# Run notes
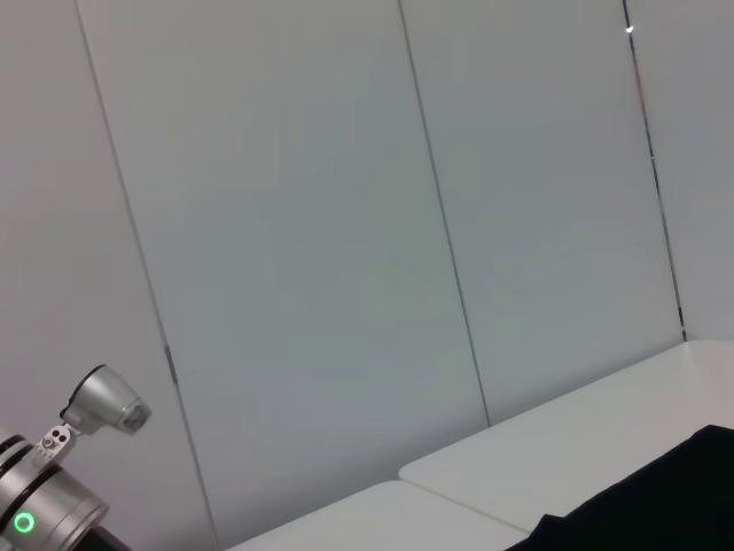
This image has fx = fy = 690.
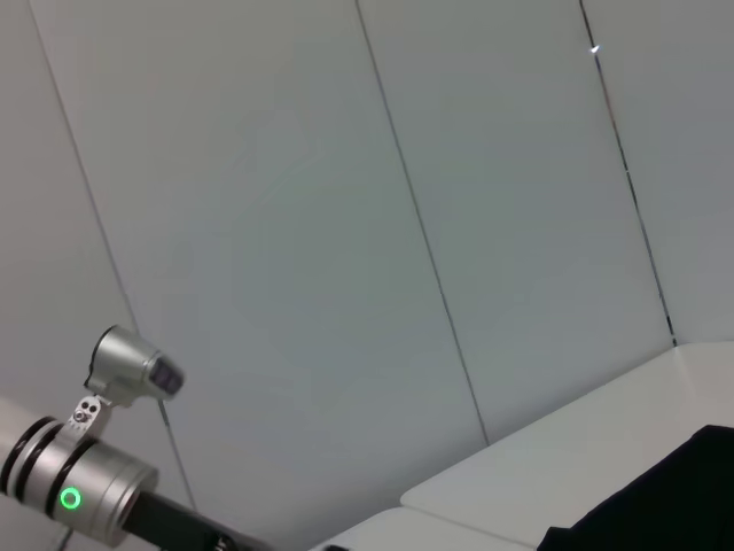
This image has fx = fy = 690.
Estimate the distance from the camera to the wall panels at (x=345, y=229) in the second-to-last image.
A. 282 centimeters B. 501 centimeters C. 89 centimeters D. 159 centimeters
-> C
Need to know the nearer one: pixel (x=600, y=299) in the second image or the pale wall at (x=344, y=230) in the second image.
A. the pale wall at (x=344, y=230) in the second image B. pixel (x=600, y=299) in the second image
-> A
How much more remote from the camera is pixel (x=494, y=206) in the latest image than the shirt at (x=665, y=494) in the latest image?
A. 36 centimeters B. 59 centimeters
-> A
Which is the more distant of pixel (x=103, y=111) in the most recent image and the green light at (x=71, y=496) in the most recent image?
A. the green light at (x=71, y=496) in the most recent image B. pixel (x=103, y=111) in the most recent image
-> B
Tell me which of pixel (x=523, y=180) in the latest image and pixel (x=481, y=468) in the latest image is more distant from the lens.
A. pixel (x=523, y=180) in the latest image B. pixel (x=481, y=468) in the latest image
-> A
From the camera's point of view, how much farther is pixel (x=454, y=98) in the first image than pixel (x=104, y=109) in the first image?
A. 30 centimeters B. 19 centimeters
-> B
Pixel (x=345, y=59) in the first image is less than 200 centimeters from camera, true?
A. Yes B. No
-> A
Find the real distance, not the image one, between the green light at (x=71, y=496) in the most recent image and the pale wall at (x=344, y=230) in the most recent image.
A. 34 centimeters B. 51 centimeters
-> B
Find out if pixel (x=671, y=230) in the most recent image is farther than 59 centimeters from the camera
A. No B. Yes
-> B
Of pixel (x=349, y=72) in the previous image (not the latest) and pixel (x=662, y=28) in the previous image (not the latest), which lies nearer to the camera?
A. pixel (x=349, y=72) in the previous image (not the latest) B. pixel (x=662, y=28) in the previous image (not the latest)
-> A
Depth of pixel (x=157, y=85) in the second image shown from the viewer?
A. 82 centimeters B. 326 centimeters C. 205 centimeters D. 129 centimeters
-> A
